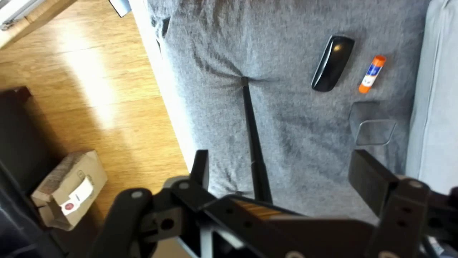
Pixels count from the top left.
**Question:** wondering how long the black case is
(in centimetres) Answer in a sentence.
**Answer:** Physically, the black case is about 15.4 cm in length.

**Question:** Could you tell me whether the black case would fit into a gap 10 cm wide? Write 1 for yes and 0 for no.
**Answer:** 1

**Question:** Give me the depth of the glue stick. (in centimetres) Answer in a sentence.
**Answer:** From where the picture was taken, the glue stick is about 70.0 cm away.

